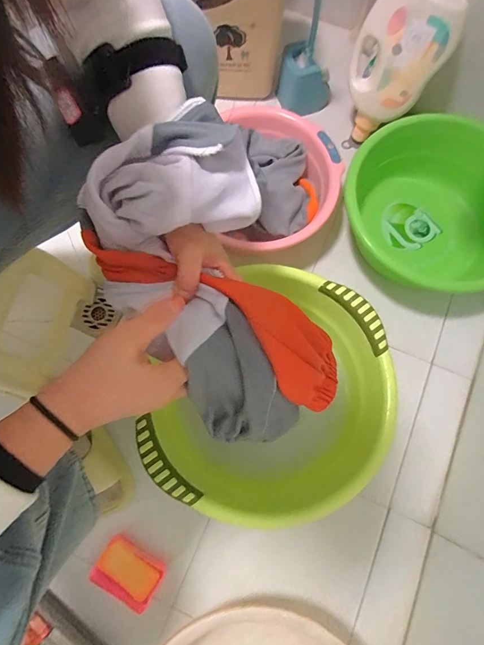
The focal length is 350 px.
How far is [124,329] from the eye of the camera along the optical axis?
0.265 metres

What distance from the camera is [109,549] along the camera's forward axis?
611 millimetres

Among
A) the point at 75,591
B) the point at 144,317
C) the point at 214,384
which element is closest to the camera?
the point at 144,317

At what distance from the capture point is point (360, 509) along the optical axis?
0.680m

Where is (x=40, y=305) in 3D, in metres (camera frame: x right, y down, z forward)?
(-0.356, -0.030, 0.617)

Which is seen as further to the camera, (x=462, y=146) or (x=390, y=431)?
(x=462, y=146)

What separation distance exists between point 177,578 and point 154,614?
0.061 meters

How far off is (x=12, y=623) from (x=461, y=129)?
3.411 ft

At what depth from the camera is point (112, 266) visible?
0.350 metres

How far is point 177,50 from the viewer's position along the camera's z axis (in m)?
0.339

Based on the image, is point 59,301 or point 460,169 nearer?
point 59,301

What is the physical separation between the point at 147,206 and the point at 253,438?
28.8 centimetres

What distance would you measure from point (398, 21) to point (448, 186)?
1.127ft

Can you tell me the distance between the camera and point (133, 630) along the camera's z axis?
593 millimetres

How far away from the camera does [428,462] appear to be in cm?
69.1

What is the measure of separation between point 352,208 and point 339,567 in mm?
680

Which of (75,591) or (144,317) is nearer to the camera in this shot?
(144,317)

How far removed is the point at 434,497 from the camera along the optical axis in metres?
0.675

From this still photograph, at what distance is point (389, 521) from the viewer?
0.661 meters

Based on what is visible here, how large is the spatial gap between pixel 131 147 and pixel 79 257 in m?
0.577

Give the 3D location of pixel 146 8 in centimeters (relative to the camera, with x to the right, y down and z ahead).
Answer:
(-8.2, -26.8, 30.3)

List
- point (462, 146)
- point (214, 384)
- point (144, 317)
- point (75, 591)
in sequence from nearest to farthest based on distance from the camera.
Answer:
point (144, 317), point (214, 384), point (75, 591), point (462, 146)

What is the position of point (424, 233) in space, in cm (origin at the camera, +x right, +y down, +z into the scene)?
(42.5, -20.8, 82.1)
